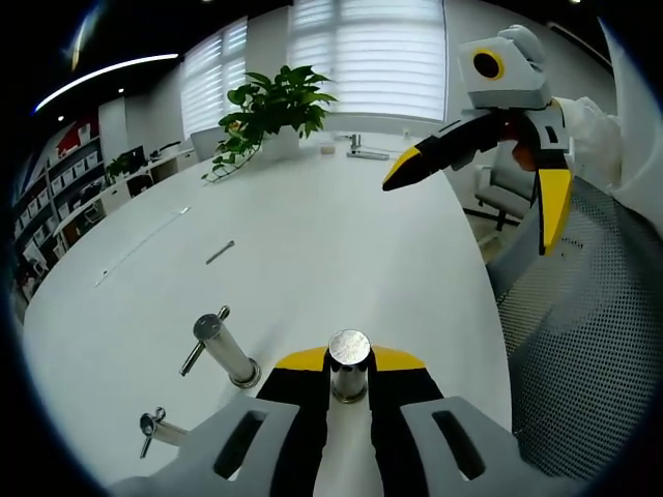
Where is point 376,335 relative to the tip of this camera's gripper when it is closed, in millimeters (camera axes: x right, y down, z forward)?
(23, 11, 56)

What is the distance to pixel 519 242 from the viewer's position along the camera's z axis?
0.202 metres

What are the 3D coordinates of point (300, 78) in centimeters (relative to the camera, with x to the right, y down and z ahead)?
(-15.0, -58.9, 55.6)

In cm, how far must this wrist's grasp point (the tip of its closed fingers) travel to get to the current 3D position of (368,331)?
6.2

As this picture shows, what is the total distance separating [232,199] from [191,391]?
0.405 m

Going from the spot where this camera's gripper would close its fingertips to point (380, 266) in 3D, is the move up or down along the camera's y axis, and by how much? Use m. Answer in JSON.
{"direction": "up", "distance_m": 0.043}

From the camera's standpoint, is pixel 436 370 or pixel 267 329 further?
pixel 267 329

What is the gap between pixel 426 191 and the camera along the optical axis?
0.456 meters

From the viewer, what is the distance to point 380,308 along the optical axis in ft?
0.644

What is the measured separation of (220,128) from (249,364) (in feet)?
5.855

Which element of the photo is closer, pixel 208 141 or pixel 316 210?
pixel 316 210

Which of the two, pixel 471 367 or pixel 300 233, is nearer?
pixel 471 367

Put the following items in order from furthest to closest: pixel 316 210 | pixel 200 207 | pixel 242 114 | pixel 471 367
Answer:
pixel 242 114 → pixel 200 207 → pixel 316 210 → pixel 471 367

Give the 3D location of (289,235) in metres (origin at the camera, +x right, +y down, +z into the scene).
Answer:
(-0.077, -0.024, 0.298)

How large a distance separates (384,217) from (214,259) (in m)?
0.258

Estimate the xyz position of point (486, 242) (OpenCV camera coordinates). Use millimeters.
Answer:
(1189, -83, 1577)

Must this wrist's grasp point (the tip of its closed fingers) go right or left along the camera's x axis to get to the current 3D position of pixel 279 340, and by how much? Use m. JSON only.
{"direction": "left", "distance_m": 0.059}

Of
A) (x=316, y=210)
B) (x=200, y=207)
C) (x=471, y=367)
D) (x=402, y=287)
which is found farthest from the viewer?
(x=200, y=207)

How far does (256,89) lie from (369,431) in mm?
854

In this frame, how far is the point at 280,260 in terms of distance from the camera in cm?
25.3

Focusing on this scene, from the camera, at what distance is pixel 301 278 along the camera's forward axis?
0.753 feet

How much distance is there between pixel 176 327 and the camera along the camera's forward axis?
16.2 cm

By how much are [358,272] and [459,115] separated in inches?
88.79

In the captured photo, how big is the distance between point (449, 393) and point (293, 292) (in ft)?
0.551

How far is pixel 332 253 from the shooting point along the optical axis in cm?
26.5

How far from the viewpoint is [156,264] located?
241mm

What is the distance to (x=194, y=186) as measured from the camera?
0.548 m
